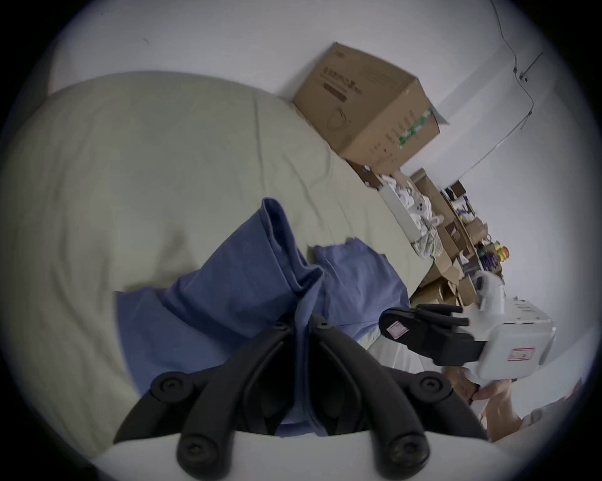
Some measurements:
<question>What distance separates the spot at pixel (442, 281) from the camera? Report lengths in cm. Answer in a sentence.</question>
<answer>In camera coordinates, the spot at pixel (442, 281) has a depth of 97.5 centimeters.</answer>
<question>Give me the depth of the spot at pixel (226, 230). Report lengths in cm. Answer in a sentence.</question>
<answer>The z-distance from the camera to the spot at pixel (226, 230) is 23.2 centimeters.</answer>
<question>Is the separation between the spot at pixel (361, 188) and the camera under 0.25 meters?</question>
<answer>no</answer>
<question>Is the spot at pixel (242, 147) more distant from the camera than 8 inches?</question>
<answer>yes</answer>
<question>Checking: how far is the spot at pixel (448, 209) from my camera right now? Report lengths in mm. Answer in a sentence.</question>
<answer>The distance from the camera to the spot at pixel (448, 209) is 1261 millimeters.</answer>
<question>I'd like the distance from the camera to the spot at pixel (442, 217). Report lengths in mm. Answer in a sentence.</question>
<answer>In camera coordinates, the spot at pixel (442, 217) has a depth of 1136 millimeters.</answer>
